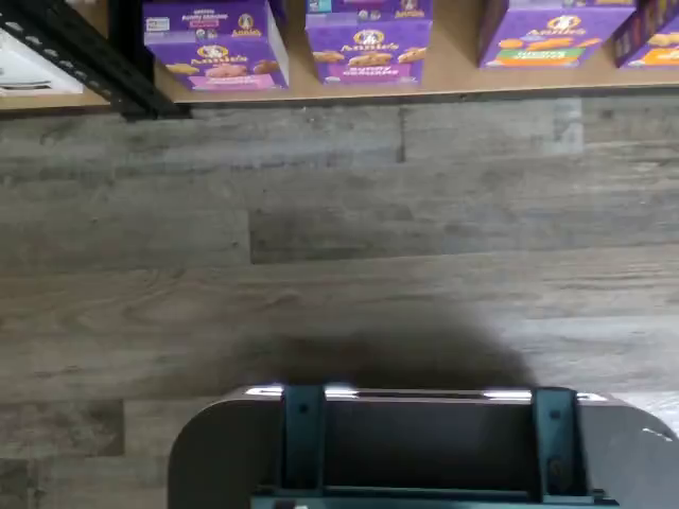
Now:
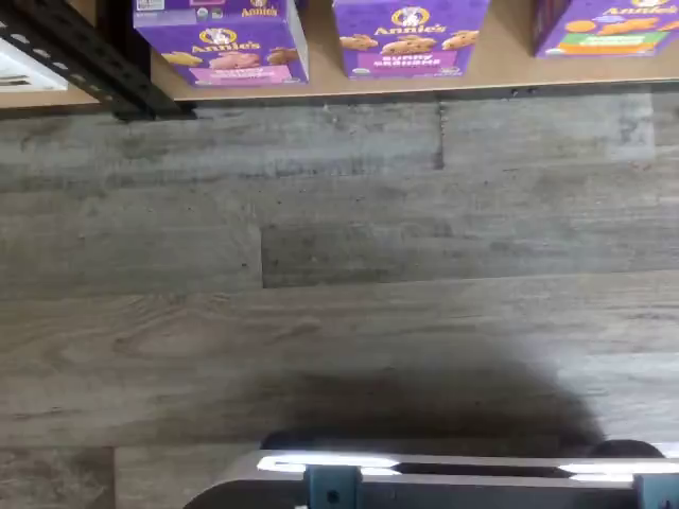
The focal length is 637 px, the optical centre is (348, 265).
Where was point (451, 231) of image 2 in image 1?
[411, 215]
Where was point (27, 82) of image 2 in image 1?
[49, 86]
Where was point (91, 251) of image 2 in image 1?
[103, 233]
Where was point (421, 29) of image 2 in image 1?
[379, 46]
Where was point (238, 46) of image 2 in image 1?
[229, 59]
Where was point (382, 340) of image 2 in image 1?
[353, 308]
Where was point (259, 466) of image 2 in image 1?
[247, 392]
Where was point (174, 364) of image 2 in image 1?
[175, 329]
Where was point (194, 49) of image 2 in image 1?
[193, 61]
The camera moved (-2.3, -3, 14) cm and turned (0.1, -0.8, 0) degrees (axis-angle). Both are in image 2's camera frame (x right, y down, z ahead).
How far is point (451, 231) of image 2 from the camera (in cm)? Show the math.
Match in image 1: (411, 215)
Lens distortion: small
Corrected for the turn = (411, 215) rotated by (-0.1, 0.8, 0) degrees = (420, 216)
Disparity in x = 420 − 451 = -31 px
Pixels from centre = 420 − 348 = 72 px
Depth = (focal length × move right − pixels from centre × move ahead) ÷ disparity = (637 × (-2.3) − 72 × 14) ÷ (-31) = (-1465.1 − 1008) ÷ (-31) = -2473.1 ÷ (-31) = 79.8 cm
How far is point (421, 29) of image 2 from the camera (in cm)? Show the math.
Match in image 1: (379, 46)
Lens distortion: small
Corrected for the turn = (379, 46) rotated by (-0.1, 0.8, 0) degrees = (388, 47)
Disparity in x = 388 − 421 = -33 px
Pixels from centre = 388 − 348 = 40 px
Depth = (focal length × move right − pixels from centre × move ahead) ÷ disparity = (637 × (-2.3) − 40 × 14) ÷ (-33) = (-1465.1 − 560) ÷ (-33) = -2025.1 ÷ (-33) = 61.4 cm
